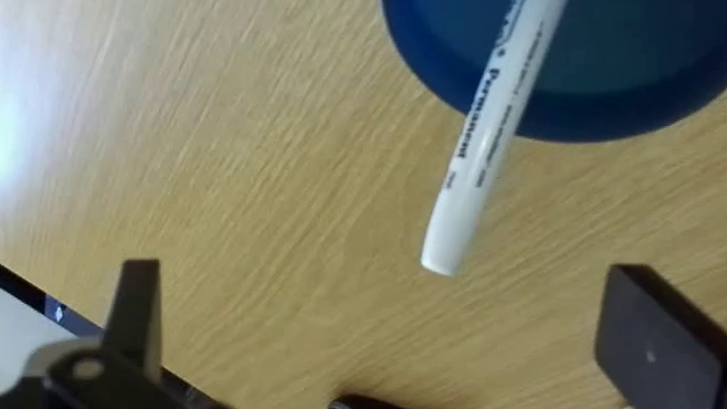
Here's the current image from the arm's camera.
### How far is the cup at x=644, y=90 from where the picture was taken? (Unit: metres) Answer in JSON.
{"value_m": 0.204}

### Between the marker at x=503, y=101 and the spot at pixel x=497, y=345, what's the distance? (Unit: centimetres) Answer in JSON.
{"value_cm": 24.6}

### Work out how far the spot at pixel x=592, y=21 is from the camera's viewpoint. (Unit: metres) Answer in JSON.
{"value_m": 0.214}

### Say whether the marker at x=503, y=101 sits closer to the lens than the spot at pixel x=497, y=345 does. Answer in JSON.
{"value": true}

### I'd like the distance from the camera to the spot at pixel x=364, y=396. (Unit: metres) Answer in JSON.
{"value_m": 0.505}

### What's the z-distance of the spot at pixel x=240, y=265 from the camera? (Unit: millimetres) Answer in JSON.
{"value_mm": 444}

